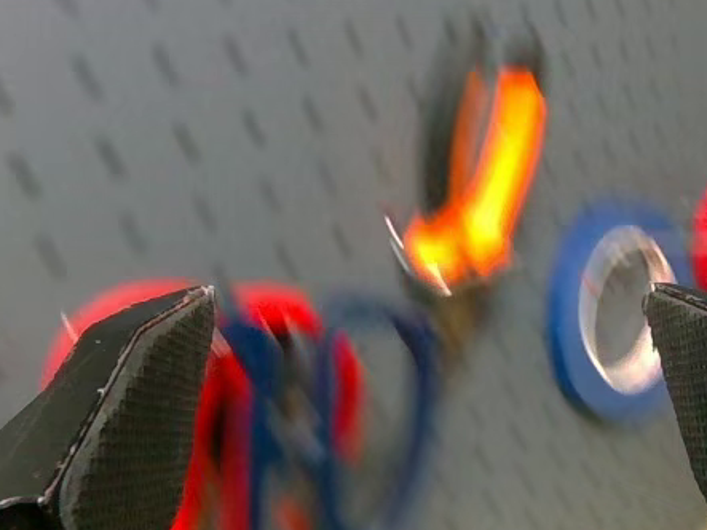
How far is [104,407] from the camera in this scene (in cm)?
6.8

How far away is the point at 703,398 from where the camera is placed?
8.8cm

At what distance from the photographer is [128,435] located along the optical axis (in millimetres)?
71

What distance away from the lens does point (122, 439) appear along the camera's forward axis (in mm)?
69

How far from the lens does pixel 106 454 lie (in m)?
0.066

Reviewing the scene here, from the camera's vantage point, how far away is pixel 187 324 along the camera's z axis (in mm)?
92

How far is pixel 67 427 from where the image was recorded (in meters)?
0.065

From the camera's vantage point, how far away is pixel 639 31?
348 millimetres

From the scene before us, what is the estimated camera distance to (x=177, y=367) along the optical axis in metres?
0.089
